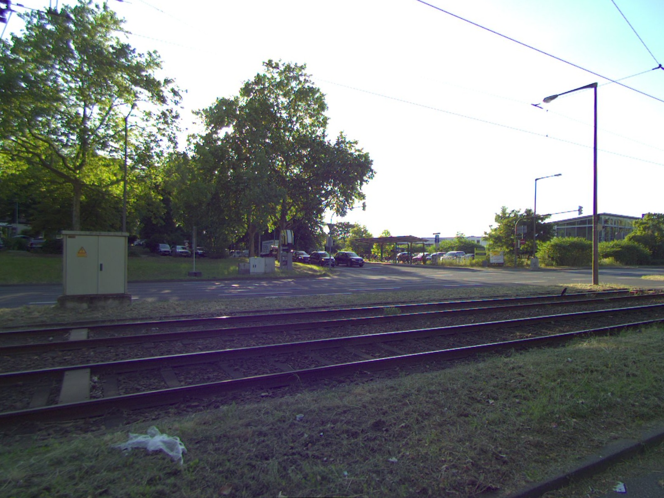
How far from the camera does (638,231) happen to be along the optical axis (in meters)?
69.0

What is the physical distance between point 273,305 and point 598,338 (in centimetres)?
725

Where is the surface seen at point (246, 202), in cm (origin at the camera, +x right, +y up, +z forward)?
(-825, 431, 3916)

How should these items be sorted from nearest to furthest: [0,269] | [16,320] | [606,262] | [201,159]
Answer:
[16,320], [0,269], [201,159], [606,262]

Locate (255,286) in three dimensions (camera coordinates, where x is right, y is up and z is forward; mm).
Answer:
(-3601, -1673, 19056)

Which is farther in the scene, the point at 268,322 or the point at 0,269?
the point at 0,269

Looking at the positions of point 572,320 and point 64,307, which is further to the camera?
point 572,320

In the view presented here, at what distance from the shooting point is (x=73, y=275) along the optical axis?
9.40m

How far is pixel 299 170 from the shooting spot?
50.5 m

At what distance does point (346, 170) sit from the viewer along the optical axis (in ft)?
133

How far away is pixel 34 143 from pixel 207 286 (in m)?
19.4

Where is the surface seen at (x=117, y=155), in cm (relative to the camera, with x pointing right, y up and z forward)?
(-1424, 593, 2672)

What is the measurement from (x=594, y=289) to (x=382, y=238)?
144 ft

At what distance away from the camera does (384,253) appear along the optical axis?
207 ft

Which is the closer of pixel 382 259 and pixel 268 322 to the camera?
pixel 268 322

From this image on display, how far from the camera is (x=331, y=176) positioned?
41.0 m

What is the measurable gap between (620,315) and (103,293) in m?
13.2

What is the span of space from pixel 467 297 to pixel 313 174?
2997 cm

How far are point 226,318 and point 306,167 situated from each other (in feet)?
112

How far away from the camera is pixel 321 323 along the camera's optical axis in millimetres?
9008

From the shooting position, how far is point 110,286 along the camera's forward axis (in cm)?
978

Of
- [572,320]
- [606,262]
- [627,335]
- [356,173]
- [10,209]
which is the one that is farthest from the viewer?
[606,262]

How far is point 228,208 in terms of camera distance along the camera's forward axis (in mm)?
40433
